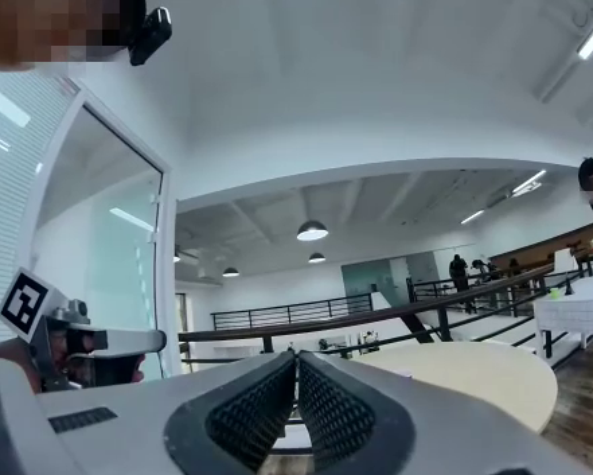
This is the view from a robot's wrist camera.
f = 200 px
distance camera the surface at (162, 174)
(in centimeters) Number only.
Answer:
153.5
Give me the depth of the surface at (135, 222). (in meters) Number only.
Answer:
1.234
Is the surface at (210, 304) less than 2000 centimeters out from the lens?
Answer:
yes
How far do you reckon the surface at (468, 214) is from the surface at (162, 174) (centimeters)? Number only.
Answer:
841.4
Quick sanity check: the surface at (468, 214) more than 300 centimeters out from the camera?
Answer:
yes
